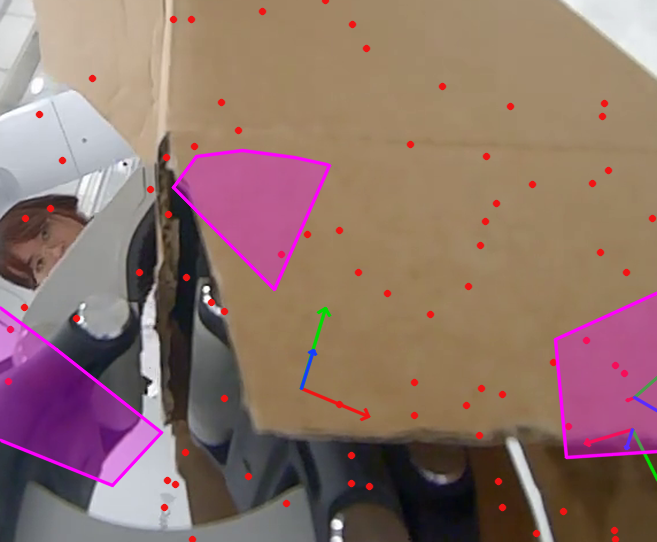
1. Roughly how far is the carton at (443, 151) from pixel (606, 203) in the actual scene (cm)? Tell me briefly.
Roughly 2.2cm.
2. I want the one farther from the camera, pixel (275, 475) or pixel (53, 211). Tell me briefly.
I think pixel (53, 211).
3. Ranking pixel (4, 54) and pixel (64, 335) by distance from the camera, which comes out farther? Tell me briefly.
Farther: pixel (4, 54)
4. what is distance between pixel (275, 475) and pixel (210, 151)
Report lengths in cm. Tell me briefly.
Around 4.1cm.
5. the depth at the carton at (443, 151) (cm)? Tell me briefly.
The carton at (443, 151) sits about 7.7cm away.
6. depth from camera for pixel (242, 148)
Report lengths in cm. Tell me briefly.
Maybe 6.9cm.
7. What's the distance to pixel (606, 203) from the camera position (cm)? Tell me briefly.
7.9cm.
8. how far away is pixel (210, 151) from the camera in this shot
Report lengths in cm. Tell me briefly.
Estimated at 6.7cm.
